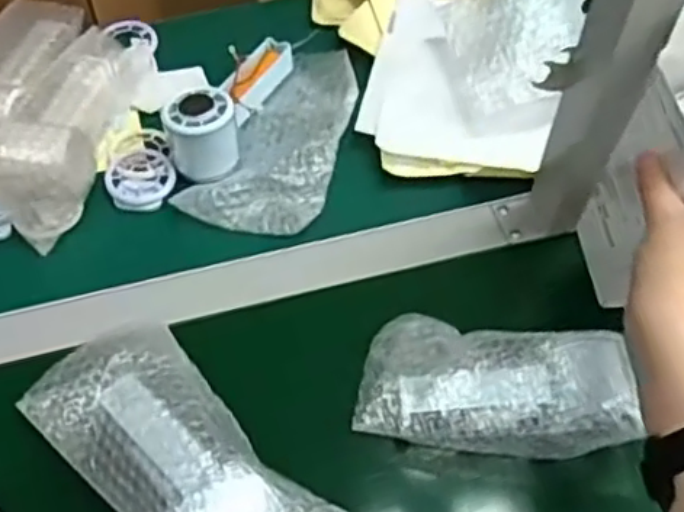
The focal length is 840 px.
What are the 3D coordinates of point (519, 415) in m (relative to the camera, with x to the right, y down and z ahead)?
(0.114, 0.103, 0.543)

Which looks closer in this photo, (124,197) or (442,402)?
(442,402)

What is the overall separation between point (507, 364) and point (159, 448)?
233 millimetres

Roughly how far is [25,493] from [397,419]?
0.336 m

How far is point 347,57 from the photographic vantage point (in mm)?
756

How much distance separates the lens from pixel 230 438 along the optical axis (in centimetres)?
53.3

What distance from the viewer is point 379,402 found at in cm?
56.5

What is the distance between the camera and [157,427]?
52.5 centimetres

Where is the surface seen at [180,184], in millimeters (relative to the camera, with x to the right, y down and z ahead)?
(-134, -59, 695)

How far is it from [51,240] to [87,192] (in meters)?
0.051

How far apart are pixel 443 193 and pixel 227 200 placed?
17.8 centimetres

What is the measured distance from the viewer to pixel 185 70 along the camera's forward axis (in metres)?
0.772

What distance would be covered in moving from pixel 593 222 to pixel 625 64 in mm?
120

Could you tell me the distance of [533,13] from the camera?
2.317 ft

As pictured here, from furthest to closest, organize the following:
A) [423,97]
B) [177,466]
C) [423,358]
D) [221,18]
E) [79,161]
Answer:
[221,18] → [423,97] → [79,161] → [423,358] → [177,466]

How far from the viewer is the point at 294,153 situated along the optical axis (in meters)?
0.687

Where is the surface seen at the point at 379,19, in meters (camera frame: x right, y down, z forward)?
(0.034, -0.217, 0.784)

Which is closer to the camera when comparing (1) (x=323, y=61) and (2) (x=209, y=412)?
(2) (x=209, y=412)

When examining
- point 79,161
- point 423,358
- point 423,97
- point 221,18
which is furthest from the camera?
point 221,18

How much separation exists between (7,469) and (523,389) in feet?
1.377

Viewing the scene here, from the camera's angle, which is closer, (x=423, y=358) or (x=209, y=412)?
(x=209, y=412)

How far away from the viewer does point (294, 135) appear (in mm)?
701

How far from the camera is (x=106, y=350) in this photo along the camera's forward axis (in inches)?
22.29
